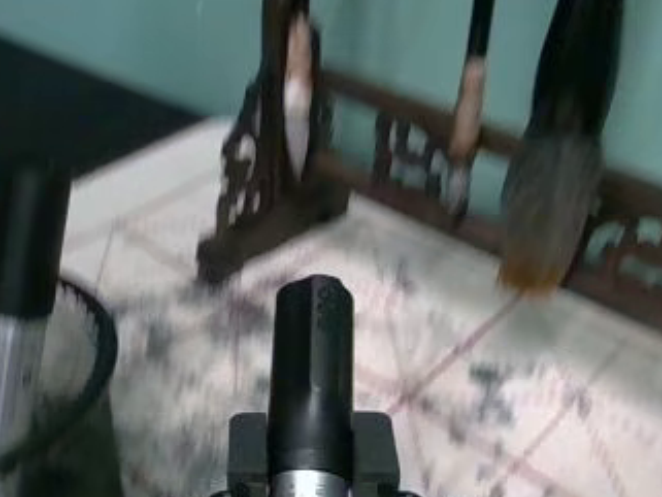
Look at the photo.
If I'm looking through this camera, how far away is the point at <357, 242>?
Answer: approx. 17.6 inches
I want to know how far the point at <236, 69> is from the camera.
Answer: approx. 21.9 inches
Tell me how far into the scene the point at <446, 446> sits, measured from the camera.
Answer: approx. 13.0 inches
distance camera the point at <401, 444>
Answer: approx. 13.0 inches
